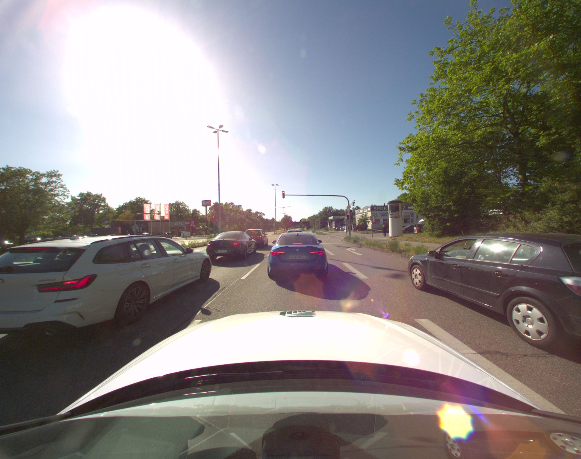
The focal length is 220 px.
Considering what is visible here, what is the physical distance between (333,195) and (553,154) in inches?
679

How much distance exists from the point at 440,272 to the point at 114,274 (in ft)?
19.6

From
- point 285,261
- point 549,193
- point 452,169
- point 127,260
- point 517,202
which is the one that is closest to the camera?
point 127,260

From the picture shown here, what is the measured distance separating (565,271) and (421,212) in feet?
55.0

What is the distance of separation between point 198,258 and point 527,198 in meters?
14.9

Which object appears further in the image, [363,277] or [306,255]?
[363,277]

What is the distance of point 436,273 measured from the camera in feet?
15.2

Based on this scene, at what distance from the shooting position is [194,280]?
5.72 metres

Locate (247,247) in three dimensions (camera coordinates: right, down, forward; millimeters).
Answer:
(-2548, 1044, 11791)

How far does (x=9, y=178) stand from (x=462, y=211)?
38.5 metres

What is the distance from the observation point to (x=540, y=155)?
1191 cm

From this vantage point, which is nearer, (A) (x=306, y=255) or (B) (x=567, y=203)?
(A) (x=306, y=255)

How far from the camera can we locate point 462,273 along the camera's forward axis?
13.2 ft

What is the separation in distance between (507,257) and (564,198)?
962 centimetres

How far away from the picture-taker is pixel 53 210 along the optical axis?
74.7 feet

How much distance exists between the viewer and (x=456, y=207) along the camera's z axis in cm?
1448

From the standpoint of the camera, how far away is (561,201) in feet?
30.7

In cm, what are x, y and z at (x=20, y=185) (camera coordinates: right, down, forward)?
(-2631, -410, 2086)

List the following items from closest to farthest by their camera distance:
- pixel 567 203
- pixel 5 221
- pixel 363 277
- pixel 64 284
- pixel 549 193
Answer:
pixel 64 284
pixel 363 277
pixel 567 203
pixel 549 193
pixel 5 221

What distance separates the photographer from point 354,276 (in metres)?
6.80

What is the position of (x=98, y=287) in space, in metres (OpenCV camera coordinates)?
(-2.75, 0.82, 3.06)

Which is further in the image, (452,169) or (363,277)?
(452,169)

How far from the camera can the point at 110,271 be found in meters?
3.30
